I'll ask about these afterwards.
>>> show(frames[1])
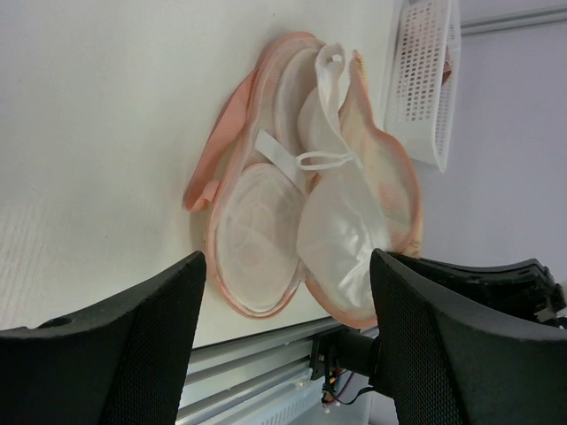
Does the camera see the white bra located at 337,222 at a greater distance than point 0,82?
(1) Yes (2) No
(1) Yes
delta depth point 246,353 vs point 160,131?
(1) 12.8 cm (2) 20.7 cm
(1) 12.8 cm
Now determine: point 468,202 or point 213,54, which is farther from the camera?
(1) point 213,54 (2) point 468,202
(2) point 468,202
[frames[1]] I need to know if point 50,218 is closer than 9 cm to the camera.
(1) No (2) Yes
(1) No
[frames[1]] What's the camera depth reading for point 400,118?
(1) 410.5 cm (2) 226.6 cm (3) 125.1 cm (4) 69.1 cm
(4) 69.1 cm
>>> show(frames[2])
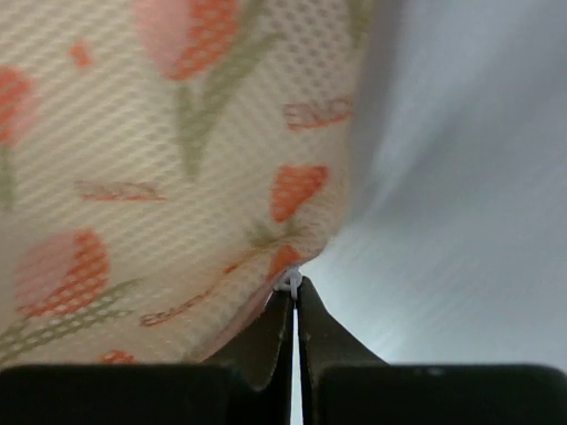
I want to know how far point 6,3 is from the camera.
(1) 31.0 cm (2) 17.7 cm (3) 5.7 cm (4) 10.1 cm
(4) 10.1 cm
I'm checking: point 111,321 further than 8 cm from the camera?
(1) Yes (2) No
(1) Yes
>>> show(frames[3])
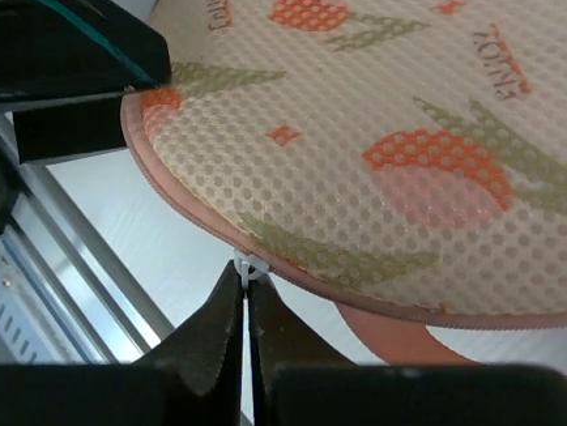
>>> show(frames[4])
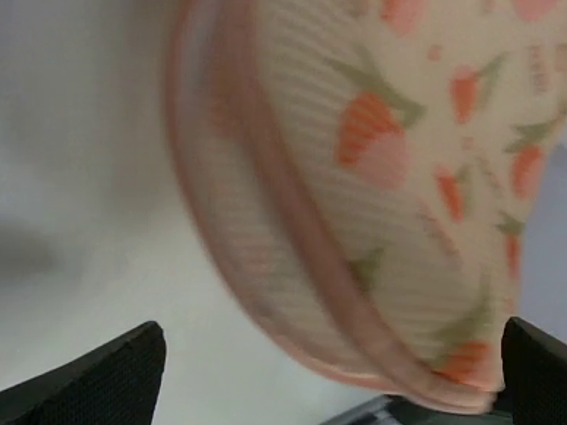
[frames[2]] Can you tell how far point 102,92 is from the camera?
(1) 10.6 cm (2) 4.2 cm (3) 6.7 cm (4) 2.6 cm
(1) 10.6 cm
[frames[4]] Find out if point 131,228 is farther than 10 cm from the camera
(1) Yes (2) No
(1) Yes
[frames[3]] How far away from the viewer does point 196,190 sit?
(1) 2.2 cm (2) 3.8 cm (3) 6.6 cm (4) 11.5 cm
(4) 11.5 cm
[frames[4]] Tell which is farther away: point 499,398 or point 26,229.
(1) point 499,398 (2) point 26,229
(1) point 499,398
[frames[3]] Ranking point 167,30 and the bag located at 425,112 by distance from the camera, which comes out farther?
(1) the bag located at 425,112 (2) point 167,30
(2) point 167,30
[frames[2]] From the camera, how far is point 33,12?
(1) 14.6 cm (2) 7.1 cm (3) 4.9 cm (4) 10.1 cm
(4) 10.1 cm
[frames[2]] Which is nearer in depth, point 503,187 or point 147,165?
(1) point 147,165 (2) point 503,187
(1) point 147,165
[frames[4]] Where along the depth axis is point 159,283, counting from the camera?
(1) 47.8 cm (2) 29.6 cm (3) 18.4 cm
(3) 18.4 cm
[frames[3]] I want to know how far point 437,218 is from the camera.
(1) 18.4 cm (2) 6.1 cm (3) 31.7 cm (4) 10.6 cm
(4) 10.6 cm
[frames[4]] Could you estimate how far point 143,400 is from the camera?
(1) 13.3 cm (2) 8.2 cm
(1) 13.3 cm
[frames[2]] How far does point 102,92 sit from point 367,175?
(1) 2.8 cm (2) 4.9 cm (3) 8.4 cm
(3) 8.4 cm
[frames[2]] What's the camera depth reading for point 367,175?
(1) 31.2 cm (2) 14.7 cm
(2) 14.7 cm
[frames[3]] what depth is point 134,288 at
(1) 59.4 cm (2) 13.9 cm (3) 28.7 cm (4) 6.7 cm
(3) 28.7 cm
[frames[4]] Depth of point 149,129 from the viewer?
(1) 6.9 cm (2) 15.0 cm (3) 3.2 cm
(2) 15.0 cm
